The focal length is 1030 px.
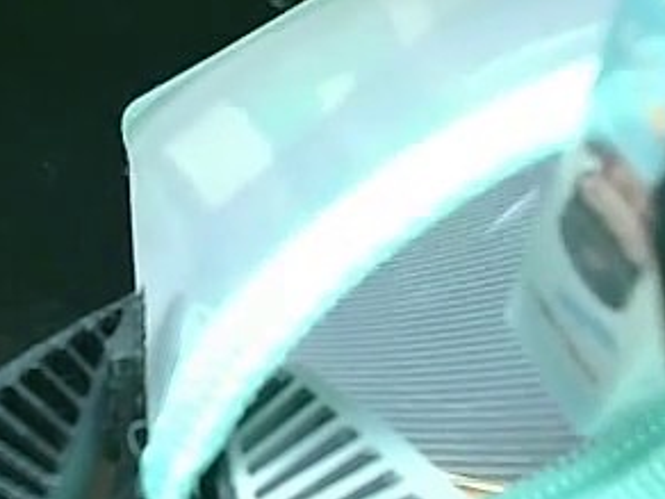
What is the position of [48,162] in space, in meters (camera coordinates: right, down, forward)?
(-0.079, -0.024, 0.280)

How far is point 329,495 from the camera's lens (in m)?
0.101

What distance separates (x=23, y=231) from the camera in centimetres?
28.0

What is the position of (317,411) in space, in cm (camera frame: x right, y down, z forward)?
(-0.2, 1.7, 11.1)

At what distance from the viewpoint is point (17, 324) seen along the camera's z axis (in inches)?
11.04

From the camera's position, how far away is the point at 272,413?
112 millimetres

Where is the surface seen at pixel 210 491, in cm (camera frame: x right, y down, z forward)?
(-1.3, 2.6, 11.0)

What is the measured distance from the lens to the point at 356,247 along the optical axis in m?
0.105

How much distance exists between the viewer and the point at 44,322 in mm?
281

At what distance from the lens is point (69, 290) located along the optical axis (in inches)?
11.08

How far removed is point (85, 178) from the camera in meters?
0.281

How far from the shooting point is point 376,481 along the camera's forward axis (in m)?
0.103
